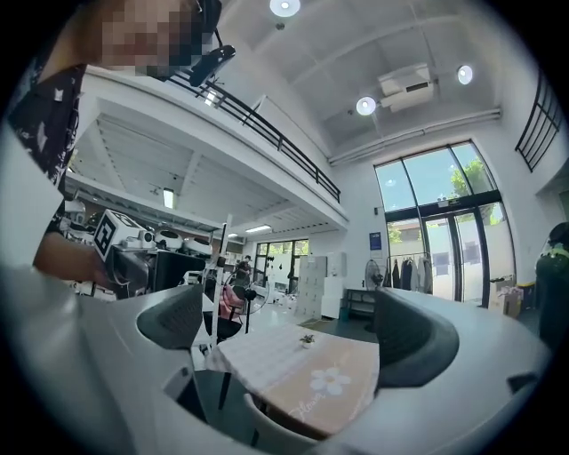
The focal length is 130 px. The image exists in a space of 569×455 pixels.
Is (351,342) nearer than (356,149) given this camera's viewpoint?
Yes

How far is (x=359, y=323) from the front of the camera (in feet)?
8.132

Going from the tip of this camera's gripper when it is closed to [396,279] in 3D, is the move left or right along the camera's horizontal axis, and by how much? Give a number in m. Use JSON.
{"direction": "right", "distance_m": 2.625}

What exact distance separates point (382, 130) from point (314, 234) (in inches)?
170.32

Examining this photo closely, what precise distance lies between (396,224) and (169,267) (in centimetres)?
443.6

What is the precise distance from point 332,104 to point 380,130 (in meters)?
1.793

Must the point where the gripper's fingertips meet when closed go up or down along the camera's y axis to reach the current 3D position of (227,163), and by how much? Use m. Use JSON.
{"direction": "up", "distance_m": 0.858}

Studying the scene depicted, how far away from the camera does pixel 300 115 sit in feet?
10.971

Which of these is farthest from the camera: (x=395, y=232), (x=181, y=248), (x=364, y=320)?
(x=395, y=232)

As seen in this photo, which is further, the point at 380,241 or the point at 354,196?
the point at 354,196

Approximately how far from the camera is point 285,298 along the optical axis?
4.508 metres

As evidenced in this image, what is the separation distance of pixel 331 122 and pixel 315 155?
159.3 centimetres

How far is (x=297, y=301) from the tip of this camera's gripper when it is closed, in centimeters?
447.4

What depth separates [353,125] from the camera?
3817mm

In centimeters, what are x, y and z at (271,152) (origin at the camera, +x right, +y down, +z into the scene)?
(-18.8, -105.1, 179.0)

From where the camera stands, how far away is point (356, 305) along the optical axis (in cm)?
291.4

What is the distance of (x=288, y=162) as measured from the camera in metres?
2.024

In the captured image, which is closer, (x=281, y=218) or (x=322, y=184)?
(x=322, y=184)

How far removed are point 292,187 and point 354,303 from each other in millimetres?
3230

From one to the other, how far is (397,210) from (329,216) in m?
2.232

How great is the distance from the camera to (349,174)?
14.081ft

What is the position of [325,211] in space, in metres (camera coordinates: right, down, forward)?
(0.900, -0.291, 2.856)

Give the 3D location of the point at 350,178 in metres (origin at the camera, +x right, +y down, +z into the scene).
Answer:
(2.287, -1.633, 4.240)

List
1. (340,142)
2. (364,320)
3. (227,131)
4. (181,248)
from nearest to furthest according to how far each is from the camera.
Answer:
(181,248) < (227,131) < (364,320) < (340,142)

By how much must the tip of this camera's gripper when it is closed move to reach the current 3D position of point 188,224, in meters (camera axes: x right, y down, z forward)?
(-1.286, -0.064, 1.484)

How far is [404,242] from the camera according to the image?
9.336ft

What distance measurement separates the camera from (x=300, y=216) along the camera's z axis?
13.050ft
